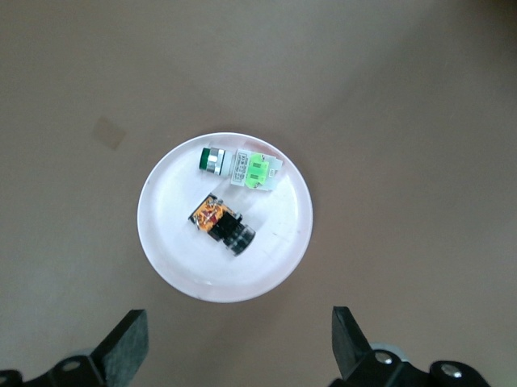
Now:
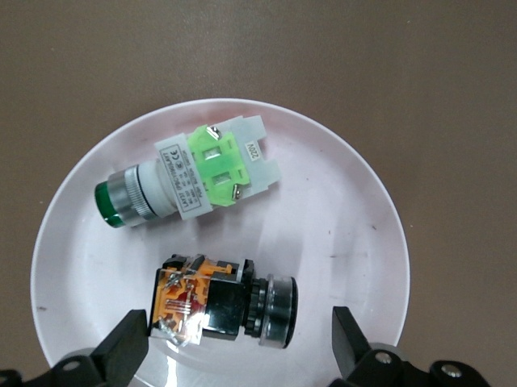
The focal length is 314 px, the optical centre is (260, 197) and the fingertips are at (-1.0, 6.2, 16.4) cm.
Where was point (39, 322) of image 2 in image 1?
[145, 187]
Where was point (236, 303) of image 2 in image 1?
[228, 227]
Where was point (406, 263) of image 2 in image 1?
[302, 253]
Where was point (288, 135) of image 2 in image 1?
[288, 174]
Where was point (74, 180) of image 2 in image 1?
[194, 140]
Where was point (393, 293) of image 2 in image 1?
[289, 263]
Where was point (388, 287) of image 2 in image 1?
[289, 260]
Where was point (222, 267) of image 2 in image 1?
[230, 210]
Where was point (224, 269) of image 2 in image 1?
[231, 212]
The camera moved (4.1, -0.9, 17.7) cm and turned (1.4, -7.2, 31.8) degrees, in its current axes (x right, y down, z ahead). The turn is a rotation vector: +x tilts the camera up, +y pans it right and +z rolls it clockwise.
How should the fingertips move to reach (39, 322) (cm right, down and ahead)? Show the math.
Match in image 1: (145, 187)
Lens distortion: small
With the camera's turn undone = (145, 187) rotated by (-1.4, 7.2, -31.8) degrees = (199, 244)
Disparity in x = 199 − 39 = 160 px
Pixels from centre = 199 − 260 = -61 px
Depth = (focal length × move right − pixels from centre × move ahead) / disparity = (314 × 4.1 − (-61) × 17.7) / 160 = (1287.4 − (-1079.7)) / 160 = 2367.1 / 160 = 14.8 cm
Right of the camera ≈ -10.6 cm
Down from the camera ≈ 6.0 cm
Offset = (right, down, depth) − fingertips = (-10.6, 6.0, 14.8) − (-1.0, 6.2, 16.4) = (-9.6, -0.2, -1.6) cm
If I closed now, would that point be between the fingertips? no
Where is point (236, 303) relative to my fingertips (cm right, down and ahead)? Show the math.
Match in image 1: (228, 227)
Lens distortion: small
With the camera's turn undone = (228, 227) rotated by (-1.4, 7.2, -31.8) degrees = (288, 236)
Disparity in y = 236 − 303 = -67 px
Pixels from centre = 236 − 197 = 39 px
Depth = (focal length × move down − pixels from centre × move ahead) / disparity = (314 × (-0.9) − 39 × 17.7) / (-67) = (-282.6 − 690.3) / (-67) = -972.9 / (-67) = 14.5 cm
Right of the camera = (x − centre x) × depth / focal length = (236 − 260) × 14.5 / 314 = -1.1 cm
Down from the camera = (y − centre y) × depth / focal length = (303 − 197) × 14.5 / 314 = 4.9 cm
Offset = (right, down, depth) − fingertips = (-1.1, 4.9, 14.5) − (-1.0, 6.2, 16.4) = (-0.1, -1.3, -1.9) cm
If I closed now, would that point be between the fingertips? maybe
